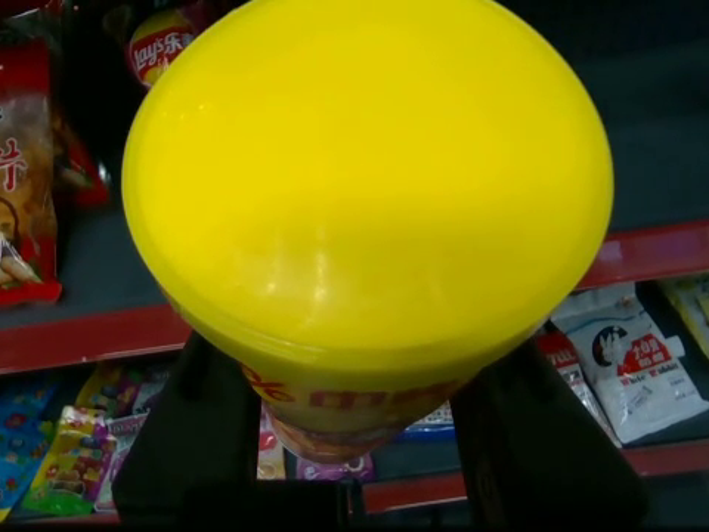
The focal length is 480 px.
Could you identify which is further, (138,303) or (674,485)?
(674,485)

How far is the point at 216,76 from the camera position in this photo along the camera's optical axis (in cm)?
6.8

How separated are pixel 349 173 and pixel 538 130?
27mm

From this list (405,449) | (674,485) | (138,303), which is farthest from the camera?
(674,485)

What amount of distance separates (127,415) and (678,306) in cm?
90.3

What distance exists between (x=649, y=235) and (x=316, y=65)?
38.0 cm

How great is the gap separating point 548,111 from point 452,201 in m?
0.02

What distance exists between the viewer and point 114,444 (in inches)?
28.31

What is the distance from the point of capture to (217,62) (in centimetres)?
6.9

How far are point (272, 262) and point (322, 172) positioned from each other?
14 millimetres

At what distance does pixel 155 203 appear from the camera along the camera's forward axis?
6.1 centimetres

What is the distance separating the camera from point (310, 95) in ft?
0.22

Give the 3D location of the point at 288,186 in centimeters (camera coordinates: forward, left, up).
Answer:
(6.2, 0.9, 1.0)

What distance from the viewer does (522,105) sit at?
0.227 ft

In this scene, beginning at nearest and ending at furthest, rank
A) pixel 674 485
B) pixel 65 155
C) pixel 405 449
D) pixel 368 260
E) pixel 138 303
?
pixel 368 260
pixel 138 303
pixel 65 155
pixel 405 449
pixel 674 485

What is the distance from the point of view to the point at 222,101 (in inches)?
2.61

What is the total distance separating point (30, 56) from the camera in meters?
0.45

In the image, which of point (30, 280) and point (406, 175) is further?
point (30, 280)

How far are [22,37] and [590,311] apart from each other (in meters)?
0.82

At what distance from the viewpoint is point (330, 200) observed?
61 millimetres

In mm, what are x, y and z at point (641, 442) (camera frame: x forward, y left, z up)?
(674, -387, -240)

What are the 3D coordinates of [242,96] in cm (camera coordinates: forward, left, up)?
(6.7, 1.6, 2.4)

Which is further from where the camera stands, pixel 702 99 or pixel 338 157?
pixel 702 99
